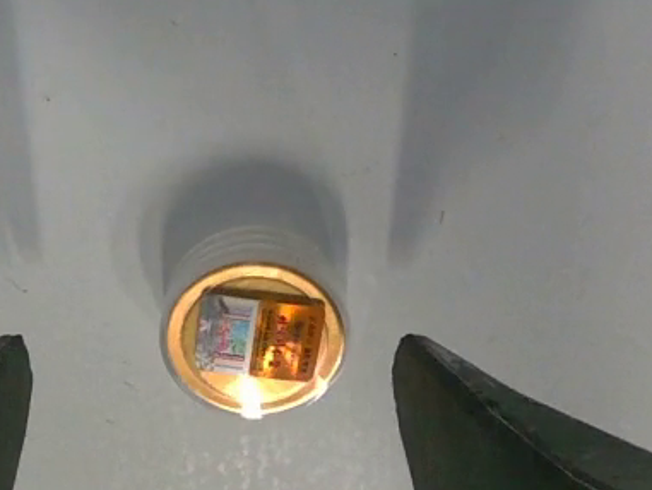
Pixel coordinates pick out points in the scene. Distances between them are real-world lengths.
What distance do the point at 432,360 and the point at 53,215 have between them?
81 mm

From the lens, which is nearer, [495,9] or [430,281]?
[495,9]

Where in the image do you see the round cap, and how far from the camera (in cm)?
(254,334), 14.8 cm

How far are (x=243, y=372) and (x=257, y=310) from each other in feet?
0.05

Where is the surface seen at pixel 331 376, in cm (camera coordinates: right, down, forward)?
(0.1, 2.8, 15.6)

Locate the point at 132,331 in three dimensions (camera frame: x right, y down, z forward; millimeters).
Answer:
(-44, 20, 162)

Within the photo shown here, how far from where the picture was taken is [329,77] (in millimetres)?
144

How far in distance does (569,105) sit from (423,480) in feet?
0.25

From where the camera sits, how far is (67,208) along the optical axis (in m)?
0.15

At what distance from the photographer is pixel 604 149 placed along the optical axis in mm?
157

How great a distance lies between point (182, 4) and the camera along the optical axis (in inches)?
5.29

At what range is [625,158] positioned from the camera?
0.16 m

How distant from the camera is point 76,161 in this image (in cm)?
14.4

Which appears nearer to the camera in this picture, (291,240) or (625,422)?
(291,240)

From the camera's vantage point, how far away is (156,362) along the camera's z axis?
166 mm

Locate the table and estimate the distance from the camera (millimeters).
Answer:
(596, 112), 153 millimeters

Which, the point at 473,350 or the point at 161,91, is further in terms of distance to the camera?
the point at 473,350

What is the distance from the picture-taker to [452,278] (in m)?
0.17

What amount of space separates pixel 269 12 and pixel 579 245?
0.08 m
